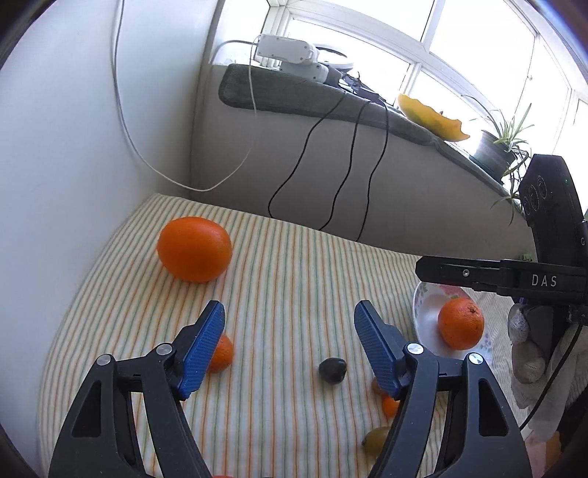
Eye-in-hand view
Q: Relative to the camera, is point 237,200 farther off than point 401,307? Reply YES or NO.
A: YES
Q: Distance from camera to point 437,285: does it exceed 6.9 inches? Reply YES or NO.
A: YES
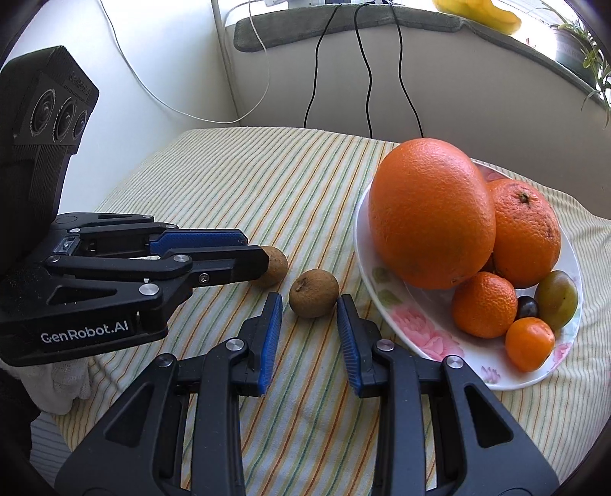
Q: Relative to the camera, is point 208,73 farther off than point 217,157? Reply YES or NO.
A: YES
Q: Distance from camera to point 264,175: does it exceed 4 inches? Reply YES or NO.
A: YES
